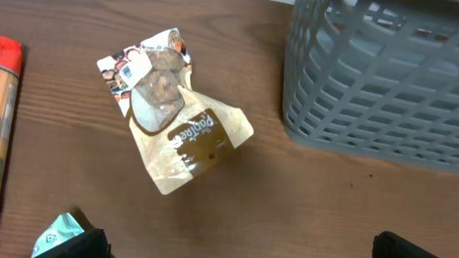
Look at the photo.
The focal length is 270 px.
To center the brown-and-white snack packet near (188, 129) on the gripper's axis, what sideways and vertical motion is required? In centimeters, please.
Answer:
left: 6.8 centimeters, down: 5.7 centimeters
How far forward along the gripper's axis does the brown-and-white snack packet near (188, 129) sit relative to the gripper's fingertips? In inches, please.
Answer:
10.0 inches
